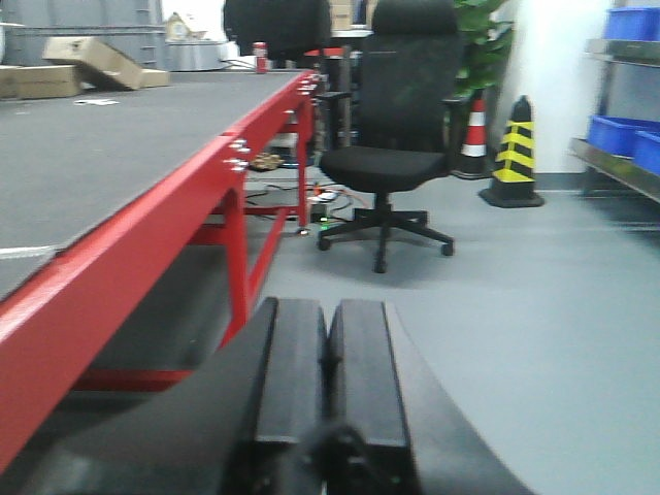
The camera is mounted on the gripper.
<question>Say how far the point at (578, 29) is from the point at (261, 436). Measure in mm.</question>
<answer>3260</answer>
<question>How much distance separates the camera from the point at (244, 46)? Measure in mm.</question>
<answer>2574</answer>
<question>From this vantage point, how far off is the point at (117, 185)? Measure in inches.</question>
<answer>30.0</answer>
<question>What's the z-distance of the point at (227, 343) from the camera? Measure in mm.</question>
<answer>106</answer>
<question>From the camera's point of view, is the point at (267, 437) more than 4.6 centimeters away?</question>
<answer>yep</answer>
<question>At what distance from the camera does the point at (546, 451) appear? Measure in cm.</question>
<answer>125.7</answer>
